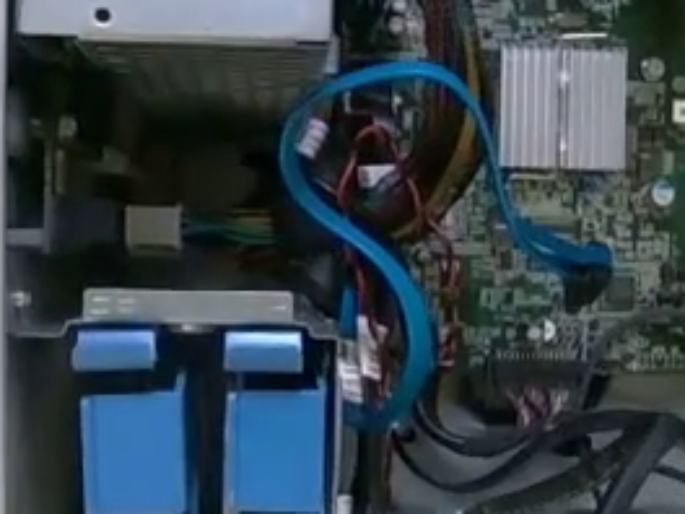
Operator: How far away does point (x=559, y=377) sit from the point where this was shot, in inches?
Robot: 14.0 in from the camera.
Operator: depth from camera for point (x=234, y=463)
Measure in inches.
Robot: Roughly 8.4 in.
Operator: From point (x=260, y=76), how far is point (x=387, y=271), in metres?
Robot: Around 0.055 m.
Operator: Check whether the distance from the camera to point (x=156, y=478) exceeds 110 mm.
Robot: Yes.
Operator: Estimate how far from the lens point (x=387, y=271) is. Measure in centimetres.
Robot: Maybe 24.7 cm.
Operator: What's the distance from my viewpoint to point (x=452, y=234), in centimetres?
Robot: 35.5 cm, roughly.
